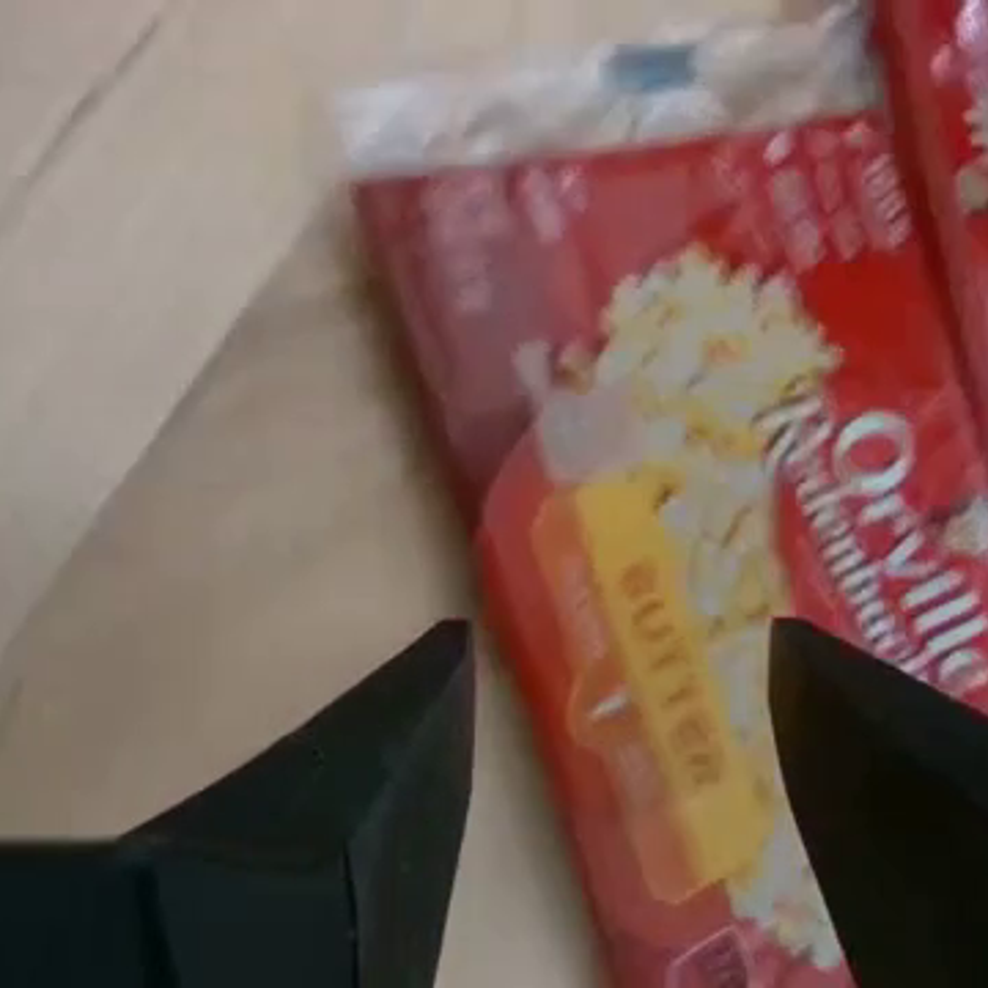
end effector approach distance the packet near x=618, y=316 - 0.041 m
